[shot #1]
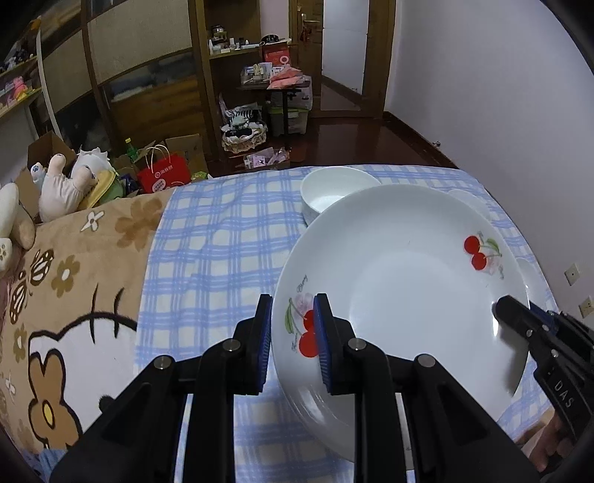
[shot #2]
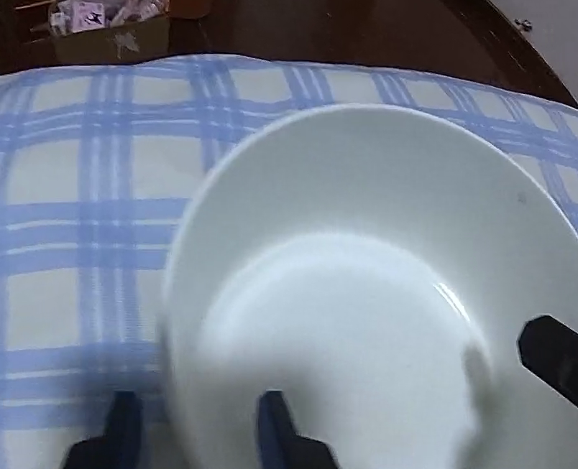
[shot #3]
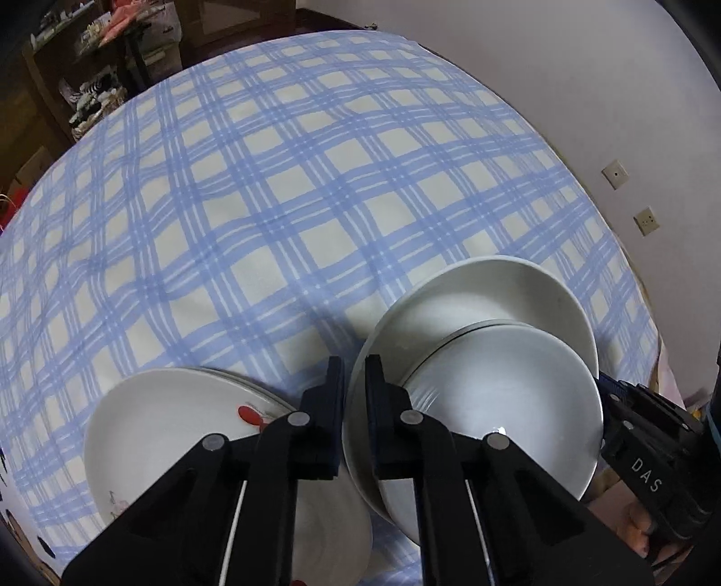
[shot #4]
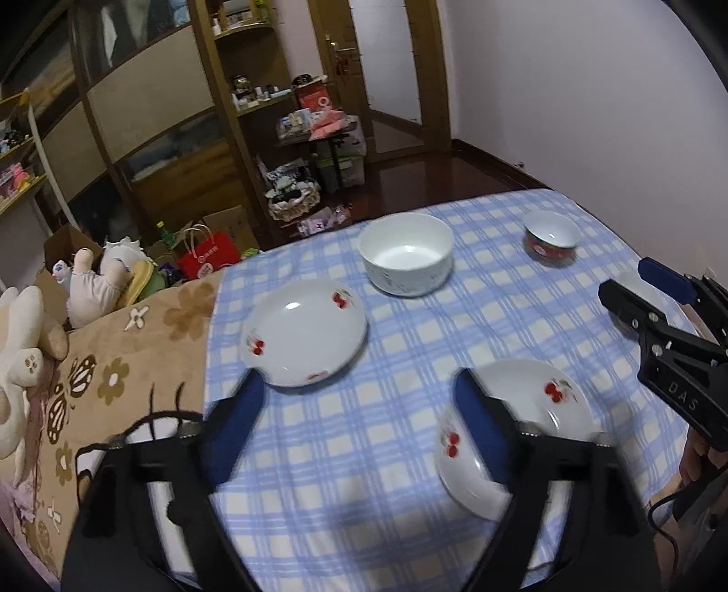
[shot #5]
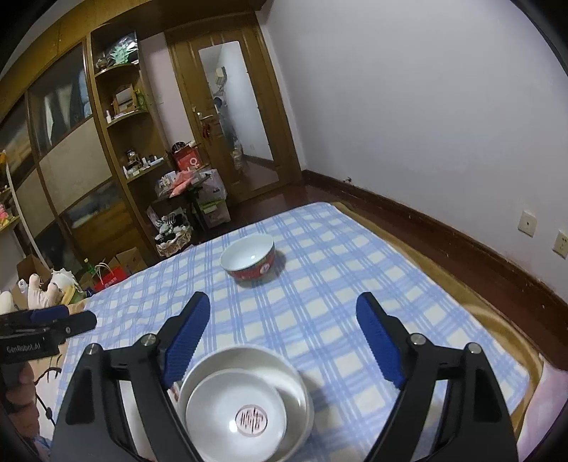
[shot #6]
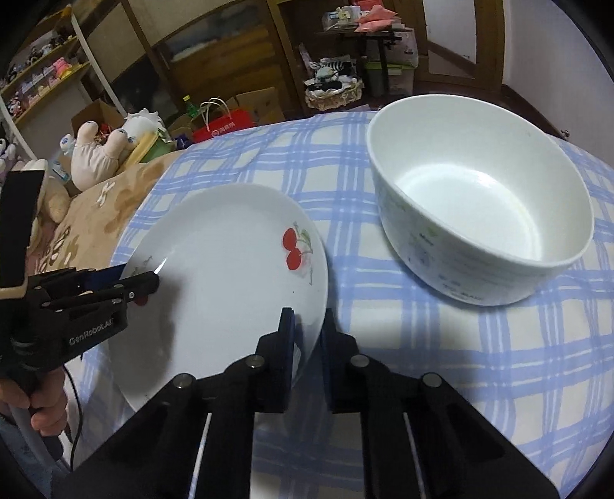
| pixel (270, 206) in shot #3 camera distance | 7.1 inches |
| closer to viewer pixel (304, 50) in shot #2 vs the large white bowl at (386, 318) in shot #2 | the large white bowl at (386, 318) in shot #2 |
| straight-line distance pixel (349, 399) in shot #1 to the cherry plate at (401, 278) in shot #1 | 3.4 inches |
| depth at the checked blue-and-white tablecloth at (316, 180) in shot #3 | 7.5 inches |
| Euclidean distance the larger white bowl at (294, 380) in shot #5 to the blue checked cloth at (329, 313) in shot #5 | 5.2 inches |
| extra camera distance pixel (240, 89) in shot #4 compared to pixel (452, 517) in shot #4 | 32.9 inches |
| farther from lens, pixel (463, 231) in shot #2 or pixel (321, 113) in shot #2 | pixel (463, 231) in shot #2 |
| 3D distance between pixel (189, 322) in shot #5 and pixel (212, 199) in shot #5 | 66.2 inches |
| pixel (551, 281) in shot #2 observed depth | 5.8 inches |
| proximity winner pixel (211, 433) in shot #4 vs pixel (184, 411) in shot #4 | pixel (211, 433) in shot #4 |
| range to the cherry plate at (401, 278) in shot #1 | 5.7 inches |
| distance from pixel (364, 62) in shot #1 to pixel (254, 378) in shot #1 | 90.0 inches |
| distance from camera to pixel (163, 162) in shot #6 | 12.3 inches |
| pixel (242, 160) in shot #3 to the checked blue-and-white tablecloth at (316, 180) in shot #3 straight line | 2.6 inches |
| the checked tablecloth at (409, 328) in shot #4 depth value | 15.0 inches |
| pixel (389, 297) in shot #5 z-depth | 11.8 inches |
